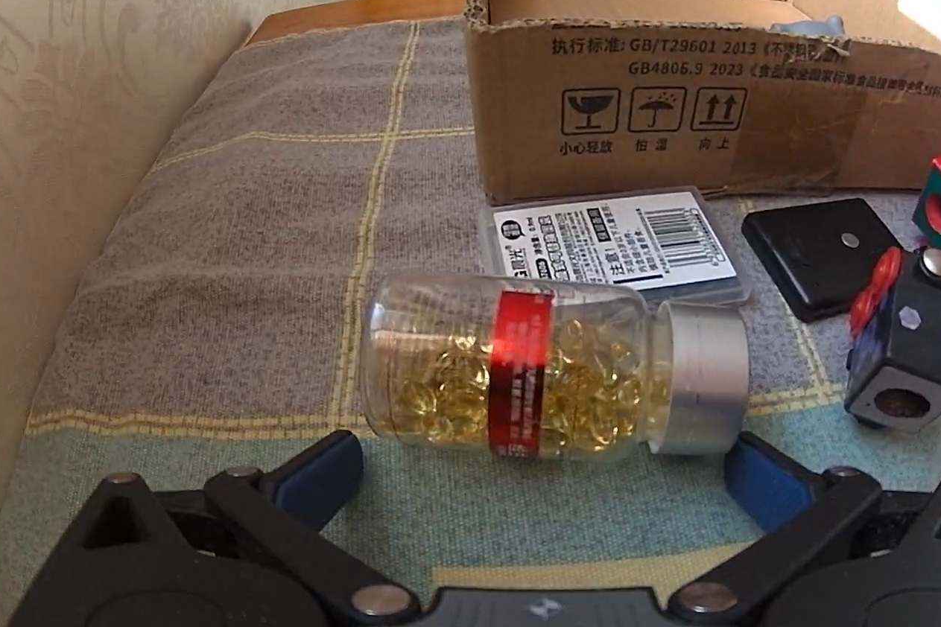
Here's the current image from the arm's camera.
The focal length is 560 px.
- Which is the closer of the two, the cardboard box or the pill bottle?
= pill bottle
- width of the pill bottle in millimetres?
= 44
- From end to end, how long is the pill bottle in millimetres?
= 92
